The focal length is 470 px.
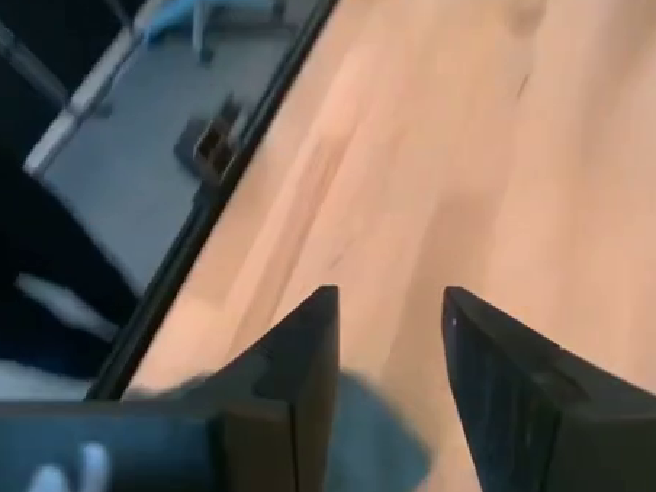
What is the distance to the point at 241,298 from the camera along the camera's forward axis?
392 mm

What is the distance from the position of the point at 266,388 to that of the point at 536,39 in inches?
19.67

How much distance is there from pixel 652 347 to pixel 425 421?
149 mm

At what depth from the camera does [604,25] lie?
1.445ft

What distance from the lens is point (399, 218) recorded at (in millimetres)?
390

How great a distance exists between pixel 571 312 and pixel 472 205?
0.11 meters

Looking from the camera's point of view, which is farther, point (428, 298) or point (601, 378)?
point (428, 298)

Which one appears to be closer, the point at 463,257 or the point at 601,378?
the point at 601,378

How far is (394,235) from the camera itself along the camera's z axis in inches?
15.04

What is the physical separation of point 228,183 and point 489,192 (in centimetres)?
24.3

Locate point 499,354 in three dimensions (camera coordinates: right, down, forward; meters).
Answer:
(0.027, 0.017, 0.074)

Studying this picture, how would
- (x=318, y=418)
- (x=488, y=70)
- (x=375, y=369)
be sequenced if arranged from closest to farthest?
(x=318, y=418), (x=375, y=369), (x=488, y=70)

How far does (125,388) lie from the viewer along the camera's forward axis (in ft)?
1.25

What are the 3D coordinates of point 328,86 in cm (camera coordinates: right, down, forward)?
(0.1, -17.3, 50.9)

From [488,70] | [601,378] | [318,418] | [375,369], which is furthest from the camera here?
[488,70]

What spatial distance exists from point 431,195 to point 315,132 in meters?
0.15

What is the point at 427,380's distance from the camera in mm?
315

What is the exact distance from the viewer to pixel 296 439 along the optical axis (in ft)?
0.23

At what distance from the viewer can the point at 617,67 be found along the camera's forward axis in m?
0.41

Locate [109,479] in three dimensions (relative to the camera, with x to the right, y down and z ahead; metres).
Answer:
(-0.017, 0.018, 0.037)

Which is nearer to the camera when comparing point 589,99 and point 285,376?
point 285,376

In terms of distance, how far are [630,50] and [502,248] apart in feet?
0.79

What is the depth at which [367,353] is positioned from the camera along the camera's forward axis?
0.34m
